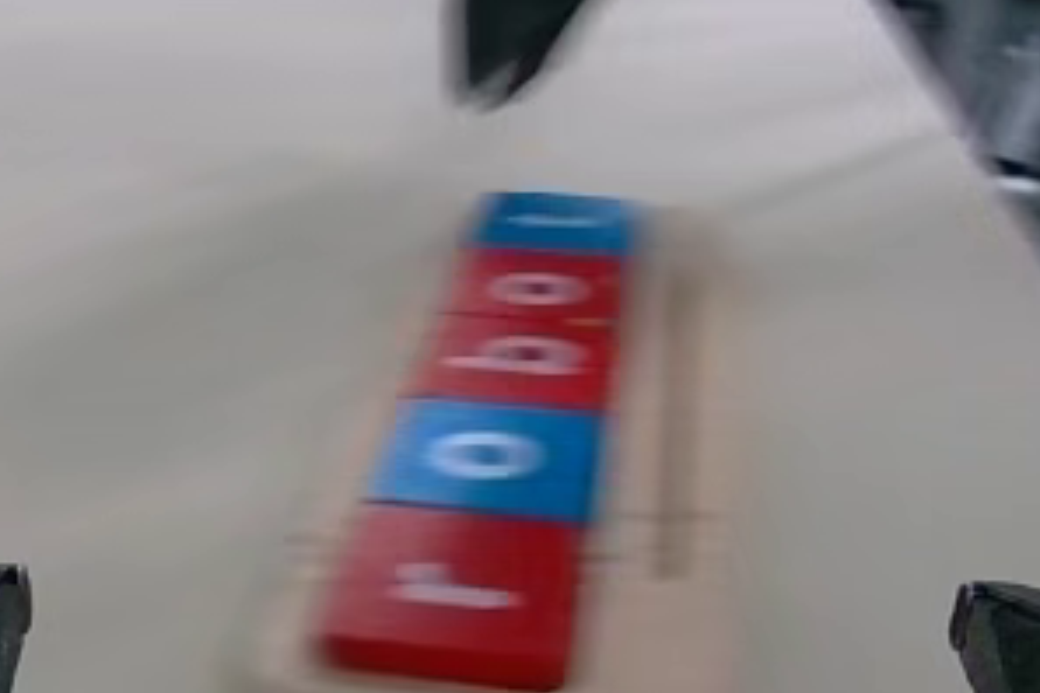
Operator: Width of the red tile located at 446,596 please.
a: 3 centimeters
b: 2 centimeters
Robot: a: 3 centimeters
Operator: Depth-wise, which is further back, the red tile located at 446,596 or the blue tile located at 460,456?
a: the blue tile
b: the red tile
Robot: a: the blue tile
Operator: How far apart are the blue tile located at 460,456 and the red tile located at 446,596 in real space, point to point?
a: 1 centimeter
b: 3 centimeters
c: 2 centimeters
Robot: b: 3 centimeters
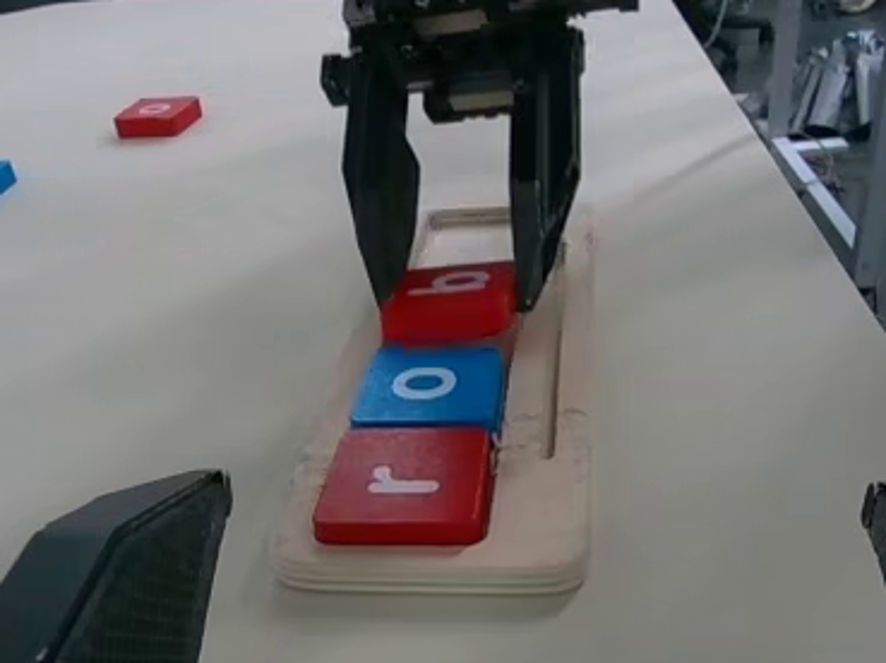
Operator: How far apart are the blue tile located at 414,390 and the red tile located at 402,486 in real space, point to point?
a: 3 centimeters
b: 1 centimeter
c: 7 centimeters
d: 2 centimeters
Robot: a: 3 centimeters
